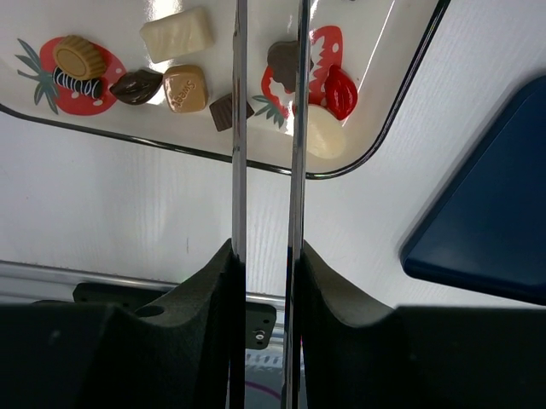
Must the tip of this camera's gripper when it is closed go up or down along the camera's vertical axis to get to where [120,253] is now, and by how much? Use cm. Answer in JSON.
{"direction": "down", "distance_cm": 2.4}

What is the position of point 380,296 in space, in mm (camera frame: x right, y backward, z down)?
(107, -336, 90)

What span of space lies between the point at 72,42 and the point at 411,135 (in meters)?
0.218

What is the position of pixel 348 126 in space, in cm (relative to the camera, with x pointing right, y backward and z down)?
(4.9, -21.9, -5.2)

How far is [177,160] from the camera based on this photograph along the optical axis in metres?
0.243

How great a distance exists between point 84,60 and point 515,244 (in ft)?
1.166

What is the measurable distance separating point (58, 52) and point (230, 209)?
5.87 inches

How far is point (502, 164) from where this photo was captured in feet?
0.800

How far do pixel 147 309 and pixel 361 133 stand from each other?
0.186 meters

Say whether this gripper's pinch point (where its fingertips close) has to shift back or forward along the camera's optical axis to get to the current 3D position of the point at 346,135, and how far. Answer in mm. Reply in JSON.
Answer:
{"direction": "forward", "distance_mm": 72}

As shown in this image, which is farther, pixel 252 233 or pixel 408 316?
pixel 252 233

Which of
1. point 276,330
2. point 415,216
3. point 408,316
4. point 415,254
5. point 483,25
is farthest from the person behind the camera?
point 276,330

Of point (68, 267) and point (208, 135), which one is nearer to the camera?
point (208, 135)

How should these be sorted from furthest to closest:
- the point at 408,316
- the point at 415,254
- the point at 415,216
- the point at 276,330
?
the point at 276,330 > the point at 415,254 > the point at 415,216 > the point at 408,316

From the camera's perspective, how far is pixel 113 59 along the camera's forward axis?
0.652 ft

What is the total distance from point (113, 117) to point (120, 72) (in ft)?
0.096

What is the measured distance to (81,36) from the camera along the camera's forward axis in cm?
19.1

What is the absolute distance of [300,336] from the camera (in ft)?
0.354

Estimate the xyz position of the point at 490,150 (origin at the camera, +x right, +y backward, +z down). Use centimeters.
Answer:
(15.5, -23.7, -4.0)

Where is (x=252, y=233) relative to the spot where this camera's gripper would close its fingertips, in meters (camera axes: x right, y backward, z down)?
(-0.014, -0.135, 0.004)

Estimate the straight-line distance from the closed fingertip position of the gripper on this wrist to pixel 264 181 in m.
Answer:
0.111

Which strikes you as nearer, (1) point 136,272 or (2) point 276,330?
(1) point 136,272

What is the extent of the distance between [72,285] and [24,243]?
0.059 meters

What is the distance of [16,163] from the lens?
0.800 feet

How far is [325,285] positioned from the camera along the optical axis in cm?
9.2

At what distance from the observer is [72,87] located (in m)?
0.200

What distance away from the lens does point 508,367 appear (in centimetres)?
3.1
